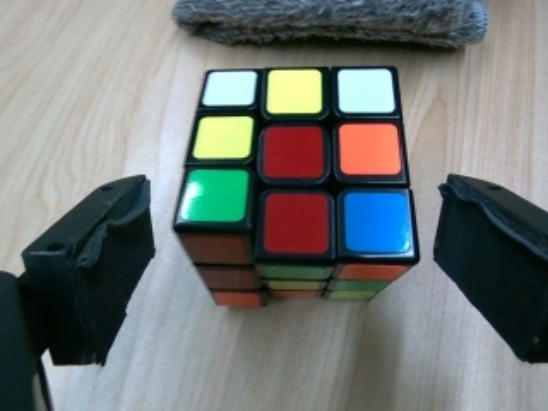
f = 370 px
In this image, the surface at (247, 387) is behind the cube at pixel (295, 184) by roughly 3.9 cm.
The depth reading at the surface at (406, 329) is 12.8 cm.
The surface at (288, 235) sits 7.9 cm from the camera.
